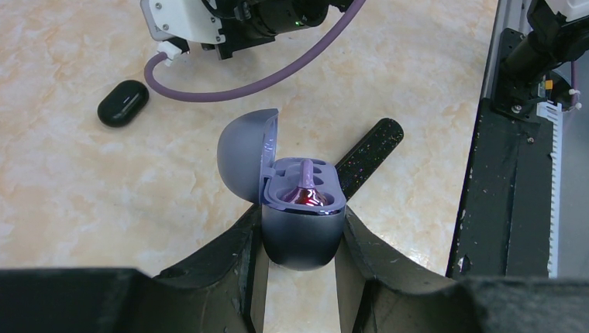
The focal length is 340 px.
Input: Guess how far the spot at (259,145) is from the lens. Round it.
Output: Looking through the camera, the spot at (259,145) is about 0.10 metres away.
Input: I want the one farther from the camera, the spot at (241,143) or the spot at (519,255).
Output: Depth comparison of the spot at (241,143) and the spot at (519,255): the farther is the spot at (519,255).
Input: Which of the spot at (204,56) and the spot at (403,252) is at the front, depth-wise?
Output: Out of the spot at (204,56) and the spot at (403,252), closest to the camera is the spot at (403,252).
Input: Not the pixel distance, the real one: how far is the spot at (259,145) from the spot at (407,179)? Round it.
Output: The real-world distance between the spot at (259,145) and the spot at (407,179) is approximately 0.36 metres.
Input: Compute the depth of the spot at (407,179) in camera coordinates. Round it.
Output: The depth of the spot at (407,179) is 0.43 metres.
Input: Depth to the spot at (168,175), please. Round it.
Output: The z-distance from the camera to the spot at (168,175) is 0.39 metres.
